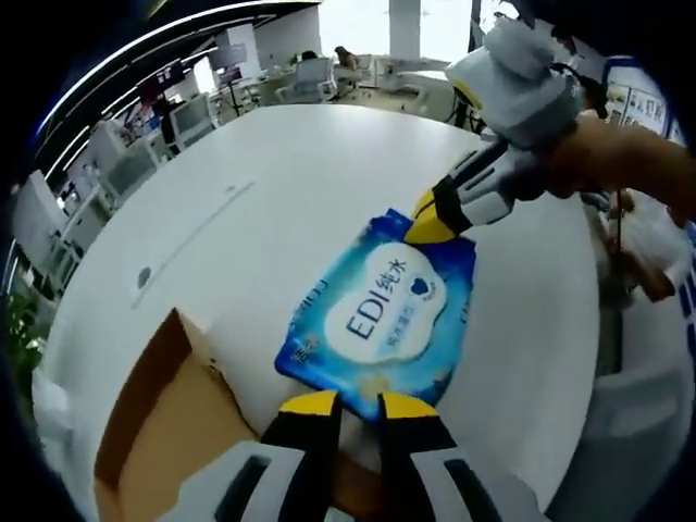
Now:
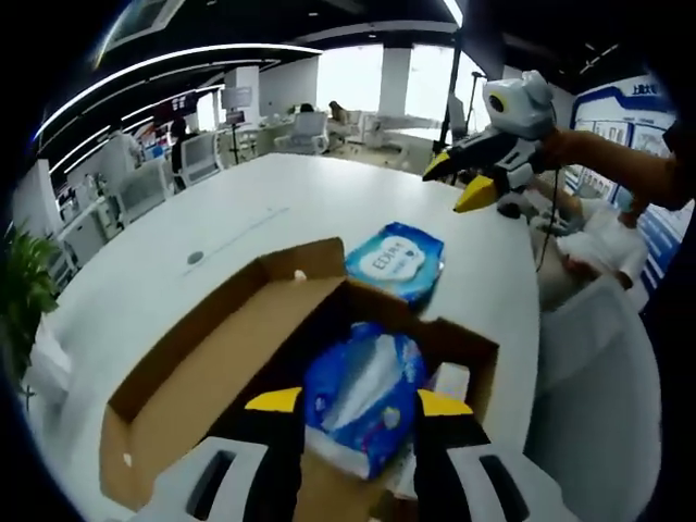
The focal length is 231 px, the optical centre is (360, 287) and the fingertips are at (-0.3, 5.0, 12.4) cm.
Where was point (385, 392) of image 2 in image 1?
out of view
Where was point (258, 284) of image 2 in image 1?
[182, 350]
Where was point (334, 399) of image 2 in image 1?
out of view
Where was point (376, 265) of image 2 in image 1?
[355, 330]
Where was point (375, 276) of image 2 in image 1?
[355, 358]
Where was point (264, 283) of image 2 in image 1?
[187, 351]
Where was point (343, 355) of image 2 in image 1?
out of view
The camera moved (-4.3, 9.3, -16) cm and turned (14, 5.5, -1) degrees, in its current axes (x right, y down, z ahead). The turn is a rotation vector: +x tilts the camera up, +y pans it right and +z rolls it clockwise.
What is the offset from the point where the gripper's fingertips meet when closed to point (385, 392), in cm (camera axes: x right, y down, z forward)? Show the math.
Same point in image 1: out of view, so can't triangulate
Depth by eye ≈ 17.1 cm
Right of the camera ≈ 2.0 cm
Down from the camera ≈ 8.4 cm
Offset = (right, down, depth) - fingertips = (2.0, 8.4, 17.1) - (-0.3, 5.0, 12.4) = (2.3, 3.4, 4.7) cm
Between the fingers? no
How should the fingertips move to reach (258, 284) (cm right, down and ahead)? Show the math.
Same point in image 1: (182, 350)
Lens distortion: too large to triangulate
Depth by eye ≈ 29.7 cm
Right of the camera ≈ -14.1 cm
Down from the camera ≈ -0.4 cm
Offset = (right, down, depth) - fingertips = (-14.1, -0.4, 29.7) - (-0.3, 5.0, 12.4) = (-13.8, -5.4, 17.3) cm
Between the fingers? no
